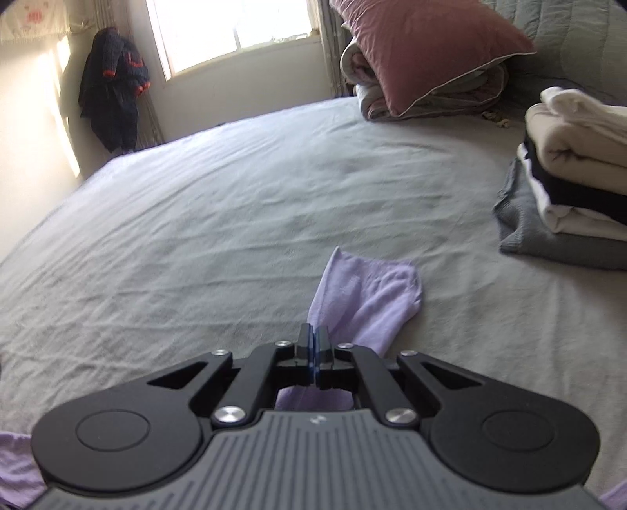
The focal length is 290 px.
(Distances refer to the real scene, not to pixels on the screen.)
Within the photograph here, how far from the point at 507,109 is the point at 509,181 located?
570 mm

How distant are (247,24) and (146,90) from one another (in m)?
1.077

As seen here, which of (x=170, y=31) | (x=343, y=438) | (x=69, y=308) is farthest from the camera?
(x=170, y=31)

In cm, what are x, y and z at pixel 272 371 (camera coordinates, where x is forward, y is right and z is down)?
(8.5, -1.3, 3.4)

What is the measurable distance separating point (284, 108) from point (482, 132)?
2063 mm

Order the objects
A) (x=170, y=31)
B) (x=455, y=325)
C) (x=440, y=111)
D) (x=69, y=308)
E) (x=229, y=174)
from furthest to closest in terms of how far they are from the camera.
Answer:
(x=170, y=31) > (x=440, y=111) > (x=229, y=174) > (x=69, y=308) > (x=455, y=325)

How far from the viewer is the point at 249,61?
1992mm

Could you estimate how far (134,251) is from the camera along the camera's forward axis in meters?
0.419

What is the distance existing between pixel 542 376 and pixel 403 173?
0.360m

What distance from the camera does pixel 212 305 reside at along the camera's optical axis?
27.8 cm

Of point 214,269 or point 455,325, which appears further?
point 214,269

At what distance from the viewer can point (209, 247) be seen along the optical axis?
37.5 centimetres

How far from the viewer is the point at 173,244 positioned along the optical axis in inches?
15.88

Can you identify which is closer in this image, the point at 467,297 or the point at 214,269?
the point at 467,297

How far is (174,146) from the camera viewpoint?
4.010 ft

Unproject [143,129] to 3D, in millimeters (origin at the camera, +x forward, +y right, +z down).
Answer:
(2160, -1598, -1212)

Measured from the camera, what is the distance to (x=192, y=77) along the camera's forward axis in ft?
6.667

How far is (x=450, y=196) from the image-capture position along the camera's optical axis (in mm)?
355

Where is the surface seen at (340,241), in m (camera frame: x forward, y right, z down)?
(0.325, 0.028, -0.021)

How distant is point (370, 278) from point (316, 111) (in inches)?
42.02

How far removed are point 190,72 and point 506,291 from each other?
276.3cm

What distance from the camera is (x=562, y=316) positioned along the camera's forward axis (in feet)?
0.580

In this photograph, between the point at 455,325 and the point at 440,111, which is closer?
the point at 455,325
